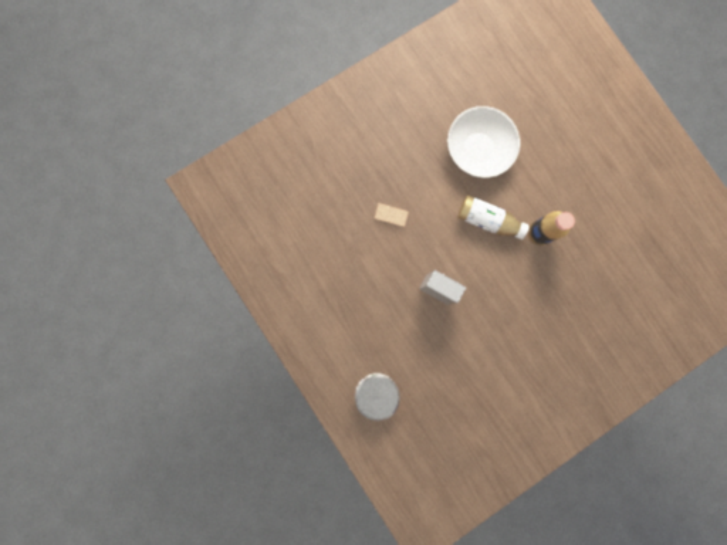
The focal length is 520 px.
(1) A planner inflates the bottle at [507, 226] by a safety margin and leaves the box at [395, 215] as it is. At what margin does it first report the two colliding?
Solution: 10.0 centimeters.
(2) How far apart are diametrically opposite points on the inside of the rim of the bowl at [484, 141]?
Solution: 14.1 centimeters.
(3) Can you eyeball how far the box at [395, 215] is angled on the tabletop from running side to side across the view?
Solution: 16 deg.
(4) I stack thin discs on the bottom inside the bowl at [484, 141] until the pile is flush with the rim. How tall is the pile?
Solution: 3.8 centimeters.
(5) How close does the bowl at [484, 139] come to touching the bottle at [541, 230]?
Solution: 11.8 centimeters.
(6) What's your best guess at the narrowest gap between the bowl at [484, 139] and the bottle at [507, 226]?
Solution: 4.2 centimeters.
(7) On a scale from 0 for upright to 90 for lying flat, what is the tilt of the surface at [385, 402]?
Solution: 90 deg.
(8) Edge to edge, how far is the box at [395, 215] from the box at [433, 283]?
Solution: 10.7 centimeters.
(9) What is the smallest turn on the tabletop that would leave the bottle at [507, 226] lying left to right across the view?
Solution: 22 deg.
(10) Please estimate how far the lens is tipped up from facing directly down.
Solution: 6 deg.
